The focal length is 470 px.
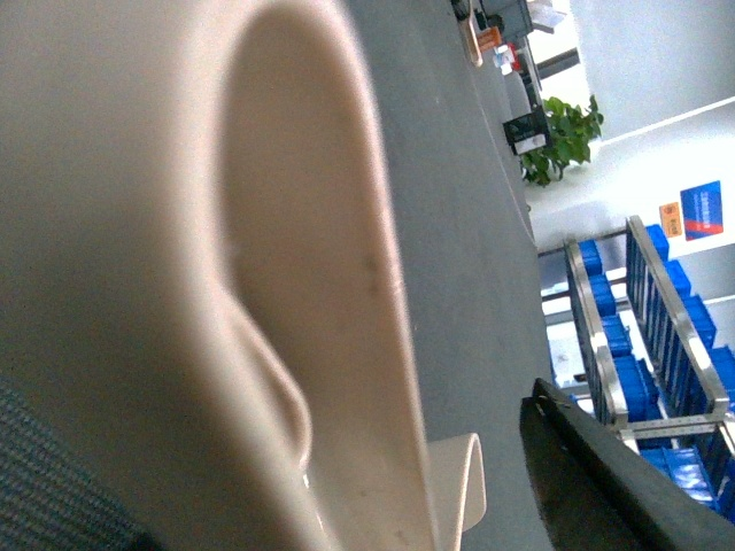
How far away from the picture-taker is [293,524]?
0.06 meters

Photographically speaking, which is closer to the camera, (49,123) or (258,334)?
(49,123)

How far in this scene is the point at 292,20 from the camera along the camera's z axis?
0.226 feet

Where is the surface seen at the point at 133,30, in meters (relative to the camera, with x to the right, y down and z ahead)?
(-0.024, -0.025, 0.046)

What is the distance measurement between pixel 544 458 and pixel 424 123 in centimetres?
52.4

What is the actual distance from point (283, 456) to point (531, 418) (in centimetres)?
5.3

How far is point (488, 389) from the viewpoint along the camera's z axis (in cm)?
46.6

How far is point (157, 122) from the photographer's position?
0.04 metres

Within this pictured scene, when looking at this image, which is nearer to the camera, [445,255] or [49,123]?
[49,123]

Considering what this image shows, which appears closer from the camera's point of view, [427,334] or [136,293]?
[136,293]

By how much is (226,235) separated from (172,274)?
4.4 cm

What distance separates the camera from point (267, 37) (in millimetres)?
63

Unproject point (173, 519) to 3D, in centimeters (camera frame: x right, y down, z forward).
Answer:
(-2.6, 3.1, 5.9)

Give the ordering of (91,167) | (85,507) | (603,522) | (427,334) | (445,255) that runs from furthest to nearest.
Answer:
(445,255), (427,334), (85,507), (603,522), (91,167)

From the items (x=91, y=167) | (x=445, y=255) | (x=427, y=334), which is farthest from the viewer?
(x=445, y=255)

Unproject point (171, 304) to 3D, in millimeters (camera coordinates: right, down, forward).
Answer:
(-21, 2, 47)

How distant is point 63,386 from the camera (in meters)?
0.06

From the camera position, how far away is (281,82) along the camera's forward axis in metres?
0.07

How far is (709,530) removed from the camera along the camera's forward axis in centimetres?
5.8

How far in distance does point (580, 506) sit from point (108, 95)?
0.281 ft

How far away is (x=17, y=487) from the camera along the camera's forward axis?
10.3cm

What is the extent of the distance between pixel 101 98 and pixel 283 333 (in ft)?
0.18

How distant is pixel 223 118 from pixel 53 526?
0.333ft
